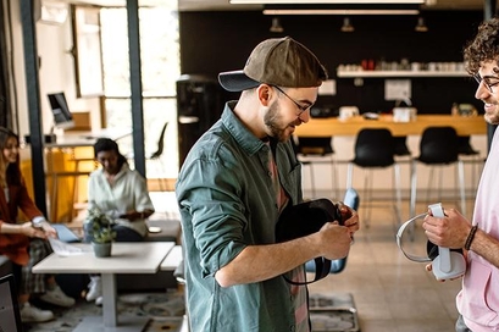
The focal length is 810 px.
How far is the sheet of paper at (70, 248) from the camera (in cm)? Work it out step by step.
Opposite edges: (49, 241), (91, 251)
Real size ≈ 30.1 cm
Size in the image = √((91 - 49)² + (251 - 241)²) = 43 px
Distance from the camera = focal length × real size / size in the image = 810 × 30.1 / 43 = 567.0 cm
